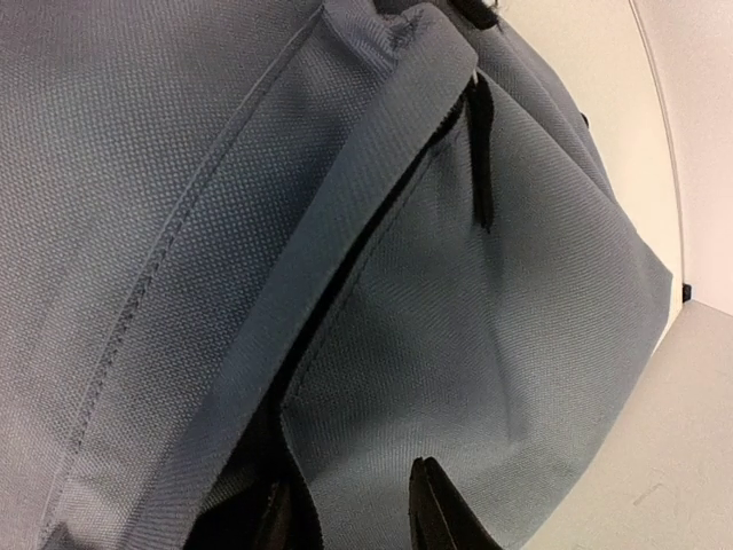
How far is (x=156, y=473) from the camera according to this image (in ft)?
0.251

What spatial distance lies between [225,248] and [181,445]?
4.5 cm

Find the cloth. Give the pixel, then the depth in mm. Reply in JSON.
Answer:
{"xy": [517, 287], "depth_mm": 113}

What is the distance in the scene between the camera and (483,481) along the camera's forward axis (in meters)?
0.124

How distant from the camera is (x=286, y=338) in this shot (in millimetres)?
73

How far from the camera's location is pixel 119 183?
70 mm

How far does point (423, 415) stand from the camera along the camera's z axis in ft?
0.341

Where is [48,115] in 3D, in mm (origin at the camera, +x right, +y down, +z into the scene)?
(-66, -34, 61)

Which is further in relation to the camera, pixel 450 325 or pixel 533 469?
pixel 533 469

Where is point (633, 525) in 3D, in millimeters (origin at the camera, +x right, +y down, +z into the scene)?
(330, 298, 326)

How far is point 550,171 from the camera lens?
110 mm

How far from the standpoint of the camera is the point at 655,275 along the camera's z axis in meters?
0.137

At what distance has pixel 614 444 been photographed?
1.355 ft

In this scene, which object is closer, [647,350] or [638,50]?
[647,350]

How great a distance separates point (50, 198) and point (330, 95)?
0.066 metres

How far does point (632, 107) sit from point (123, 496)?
42.9cm

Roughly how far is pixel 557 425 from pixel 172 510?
13.0 cm

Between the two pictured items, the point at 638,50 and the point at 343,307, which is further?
the point at 638,50

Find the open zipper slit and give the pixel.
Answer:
(313, 324)
